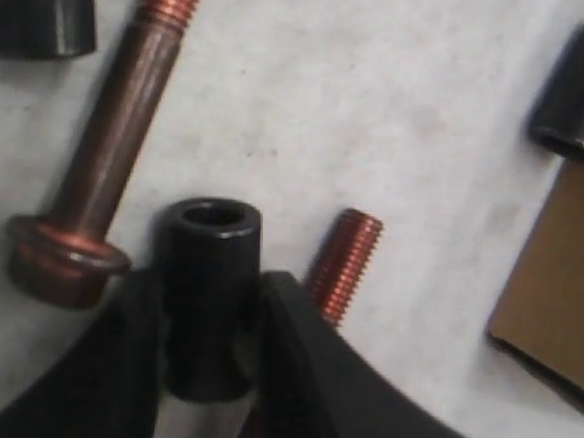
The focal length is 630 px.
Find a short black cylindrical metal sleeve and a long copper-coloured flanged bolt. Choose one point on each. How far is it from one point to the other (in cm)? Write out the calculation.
Short black cylindrical metal sleeve: at (209, 240), depth: about 10.6 cm
Long copper-coloured flanged bolt: at (122, 118), depth: about 10.0 cm
Difference across the image: about 2.4 cm
Depth difference = 10.6 - 10.0 = 0.6 cm
Total distance = sqrt(difference across the image^2 + depth difference^2) = sqrt(2.4^2 + 0.6^2) = 2.5 cm
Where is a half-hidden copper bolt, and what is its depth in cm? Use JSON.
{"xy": [343, 262], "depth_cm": 13.0}
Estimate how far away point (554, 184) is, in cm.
16.7
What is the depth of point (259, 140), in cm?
12.3
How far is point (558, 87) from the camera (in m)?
0.154
